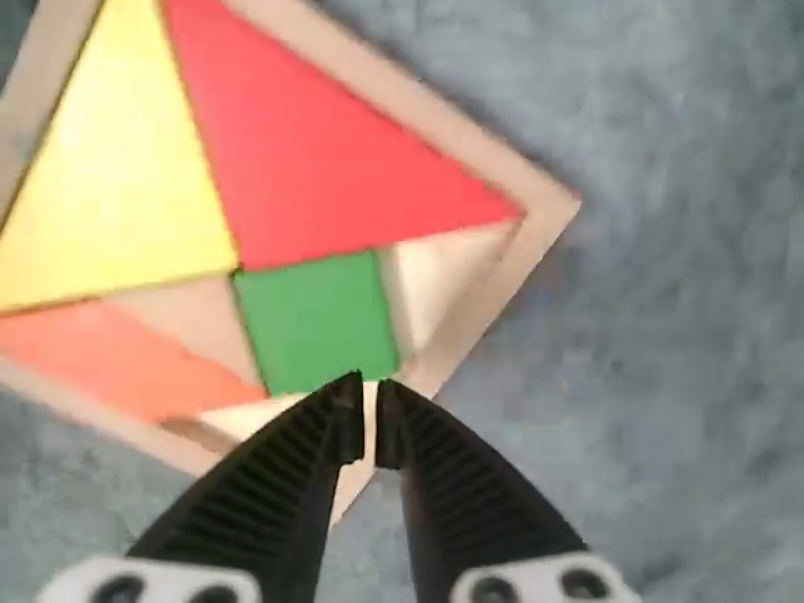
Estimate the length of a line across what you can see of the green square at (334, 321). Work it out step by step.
Physical size ≈ 3.7 cm
Endpoints: (247, 336), (390, 312)
Apparent size = √((390 - 247)² + (336 - 312)²) = 145 px
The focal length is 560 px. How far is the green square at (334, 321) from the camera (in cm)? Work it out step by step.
Distance = focal length × physical size / apparent size = 560 × 3.7 / 145 = 14.3 cm
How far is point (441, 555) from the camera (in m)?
0.080
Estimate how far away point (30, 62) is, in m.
0.120
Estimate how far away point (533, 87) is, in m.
0.134
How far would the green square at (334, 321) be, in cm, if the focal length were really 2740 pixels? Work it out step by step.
Distance = focal length × physical size / apparent size = 2740 × 3.7 / 145 = 69.9 cm
